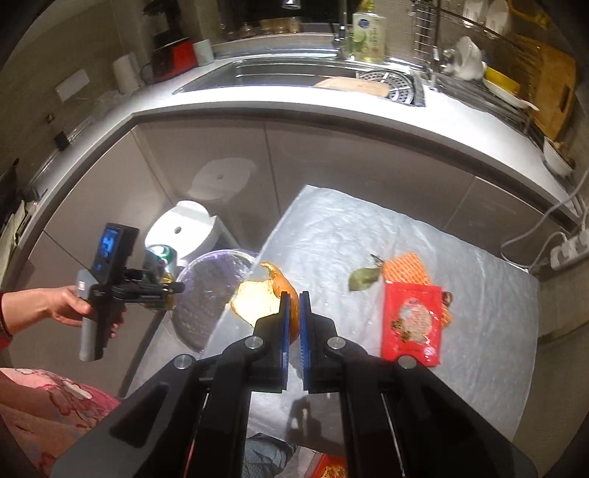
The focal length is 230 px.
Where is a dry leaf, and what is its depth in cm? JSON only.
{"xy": [362, 279], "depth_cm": 32.6}
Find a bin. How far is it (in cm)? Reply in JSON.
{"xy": [210, 294], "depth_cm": 62.3}
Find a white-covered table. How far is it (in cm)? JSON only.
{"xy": [478, 331], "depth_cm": 25.7}
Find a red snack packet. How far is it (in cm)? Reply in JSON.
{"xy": [412, 323], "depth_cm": 26.5}
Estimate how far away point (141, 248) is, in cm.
80.0
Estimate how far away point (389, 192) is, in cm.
45.6
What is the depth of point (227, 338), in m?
0.300
